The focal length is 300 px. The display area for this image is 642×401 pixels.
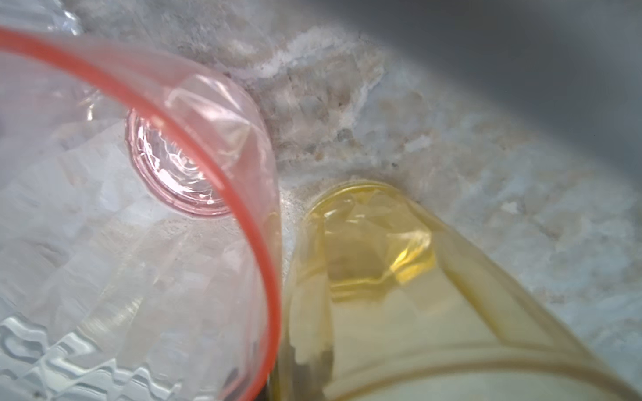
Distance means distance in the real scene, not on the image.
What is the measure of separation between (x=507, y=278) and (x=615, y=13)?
108 millimetres

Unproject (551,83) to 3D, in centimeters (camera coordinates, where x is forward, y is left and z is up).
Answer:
(12.6, -8.6, 4.2)

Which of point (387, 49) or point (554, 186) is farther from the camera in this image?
point (554, 186)

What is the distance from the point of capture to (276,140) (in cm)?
12.8

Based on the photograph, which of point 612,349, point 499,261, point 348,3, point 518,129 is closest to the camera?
point 348,3

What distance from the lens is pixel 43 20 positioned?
100 millimetres

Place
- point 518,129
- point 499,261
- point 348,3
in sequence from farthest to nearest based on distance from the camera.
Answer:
point 499,261 → point 518,129 → point 348,3

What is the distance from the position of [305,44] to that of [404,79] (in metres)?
0.041

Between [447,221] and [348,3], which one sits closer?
[348,3]

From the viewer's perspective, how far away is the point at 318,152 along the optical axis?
13.1 cm

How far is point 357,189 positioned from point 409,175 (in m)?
0.023

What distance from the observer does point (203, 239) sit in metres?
0.148

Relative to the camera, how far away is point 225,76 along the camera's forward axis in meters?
0.115

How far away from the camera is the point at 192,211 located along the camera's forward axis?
14.1cm

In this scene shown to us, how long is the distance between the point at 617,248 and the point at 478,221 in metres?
0.066

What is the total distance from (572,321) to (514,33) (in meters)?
0.147

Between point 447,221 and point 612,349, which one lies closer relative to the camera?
point 447,221

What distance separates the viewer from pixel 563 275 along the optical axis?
0.167 meters

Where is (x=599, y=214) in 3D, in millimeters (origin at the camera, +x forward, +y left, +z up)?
(152, -122, -6)

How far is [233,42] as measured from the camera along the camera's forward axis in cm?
11.0

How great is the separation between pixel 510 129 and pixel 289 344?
0.118 m

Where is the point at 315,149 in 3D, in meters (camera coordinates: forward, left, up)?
(0.131, 0.004, 0.021)

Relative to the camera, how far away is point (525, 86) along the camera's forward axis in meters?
0.126
